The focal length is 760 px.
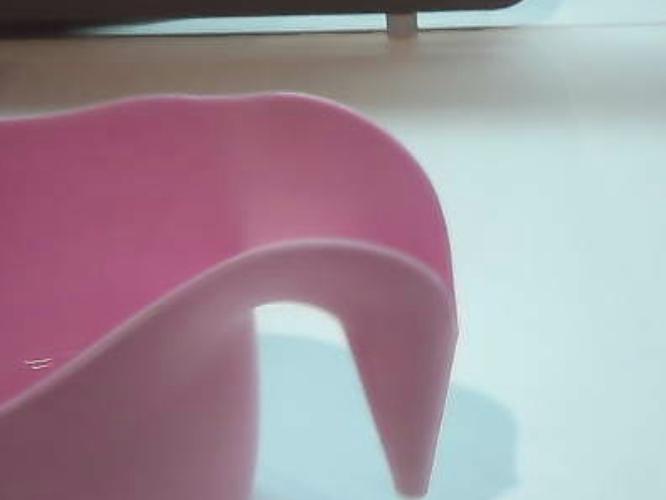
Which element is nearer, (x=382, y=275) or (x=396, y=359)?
(x=382, y=275)

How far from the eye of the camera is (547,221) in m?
0.448

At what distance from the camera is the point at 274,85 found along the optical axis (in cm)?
58.3

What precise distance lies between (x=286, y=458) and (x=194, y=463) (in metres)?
0.138

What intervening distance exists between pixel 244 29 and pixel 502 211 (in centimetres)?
30.1

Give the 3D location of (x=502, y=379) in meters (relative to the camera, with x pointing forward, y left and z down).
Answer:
(0.379, -0.084, 0.064)

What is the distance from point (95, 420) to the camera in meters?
0.185

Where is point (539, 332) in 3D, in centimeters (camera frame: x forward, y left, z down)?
(39.6, -10.7, 4.3)

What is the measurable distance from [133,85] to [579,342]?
1.315 ft

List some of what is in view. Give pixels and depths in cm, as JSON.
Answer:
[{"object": "handle", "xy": [397, 349], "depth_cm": 21.4}]

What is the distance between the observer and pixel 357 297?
0.642ft

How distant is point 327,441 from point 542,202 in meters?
0.198

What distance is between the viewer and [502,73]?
553 mm

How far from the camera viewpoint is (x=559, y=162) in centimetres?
48.1

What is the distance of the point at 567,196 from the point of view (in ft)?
1.509

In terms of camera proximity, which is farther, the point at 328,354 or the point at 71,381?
the point at 328,354

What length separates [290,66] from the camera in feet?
1.960

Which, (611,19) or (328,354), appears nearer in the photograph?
(328,354)
